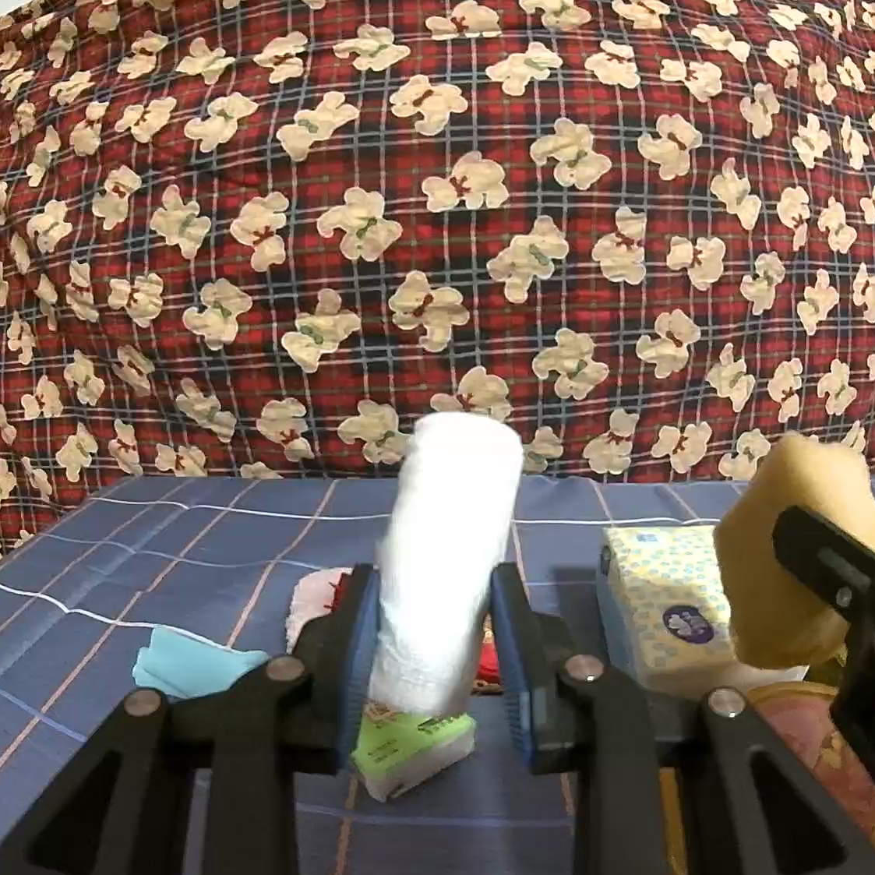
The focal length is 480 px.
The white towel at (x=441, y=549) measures one inch across.
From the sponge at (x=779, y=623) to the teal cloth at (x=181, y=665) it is ten inches.
